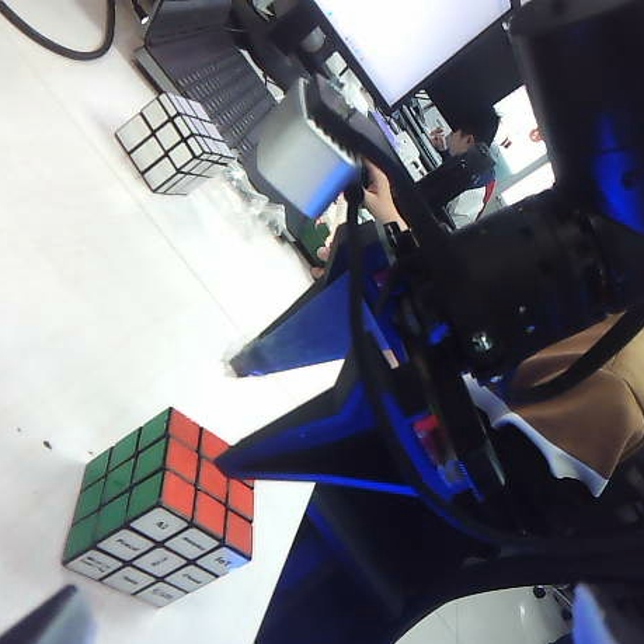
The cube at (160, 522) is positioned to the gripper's left.
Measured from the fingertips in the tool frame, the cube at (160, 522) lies 8.7 cm left, 11.6 cm down and 12.9 cm forward.
